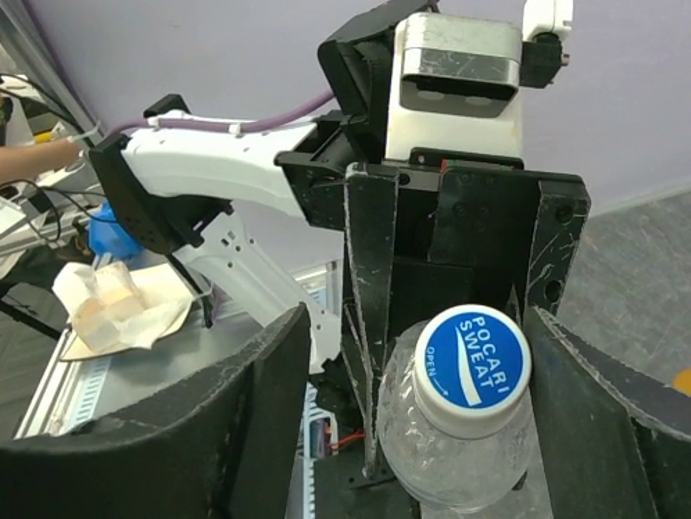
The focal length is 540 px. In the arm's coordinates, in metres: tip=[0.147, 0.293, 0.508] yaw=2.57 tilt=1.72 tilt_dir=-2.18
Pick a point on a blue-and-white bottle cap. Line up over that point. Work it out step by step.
Blue-and-white bottle cap: pixel (472, 358)
Where the gripper would land: below the picture
Error right in the picture ~ 0.014 m
Error up in the picture ~ -0.017 m, ignoring height (the point only appears above the landing spot because of the viewpoint)
Picture right, in the arm's axes = (cos(yaw), sin(yaw)) = (cos(2.57), sin(2.57)) = (-0.841, 0.541)
Picture up, in the arm's axes = (-sin(yaw), cos(yaw)) = (-0.541, -0.841)
Move = error right * picture right + error up * picture up = 0.014 * (-0.841, 0.541) + (-0.017) * (-0.541, -0.841) = (-0.003, 0.022) m
New position = tip + move = (0.147, 0.293) + (-0.003, 0.022) = (0.144, 0.315) m
Distance to move = sqrt((-0.003)**2 + 0.022**2) = 0.022 m
Lined up to begin with (within 0.02 m)? 0.022 >= 0.02, so no
